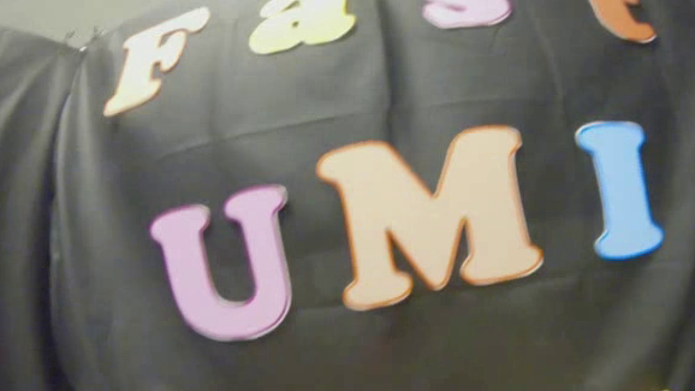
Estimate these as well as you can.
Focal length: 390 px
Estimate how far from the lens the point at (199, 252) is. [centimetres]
That's 76.5 centimetres.
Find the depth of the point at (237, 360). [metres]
Estimated at 0.699 metres.
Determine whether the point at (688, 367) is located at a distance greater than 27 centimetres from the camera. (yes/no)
yes
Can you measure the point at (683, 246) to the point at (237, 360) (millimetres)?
I get 989 millimetres.
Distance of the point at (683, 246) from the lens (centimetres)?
Estimated at 62.0 centimetres.
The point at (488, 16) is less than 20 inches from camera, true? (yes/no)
no
